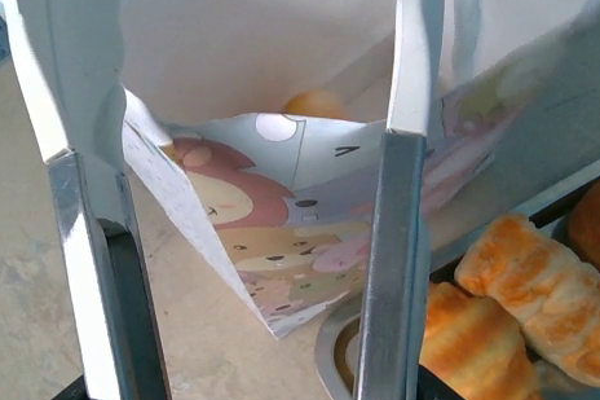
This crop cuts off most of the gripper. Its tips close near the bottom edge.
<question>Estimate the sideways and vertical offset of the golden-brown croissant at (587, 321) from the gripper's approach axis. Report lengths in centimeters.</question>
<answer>18.6 centimeters right; 10.8 centimeters down.</answer>
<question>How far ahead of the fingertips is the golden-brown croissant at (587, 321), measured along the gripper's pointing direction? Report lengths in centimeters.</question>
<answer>15.4 centimeters.</answer>
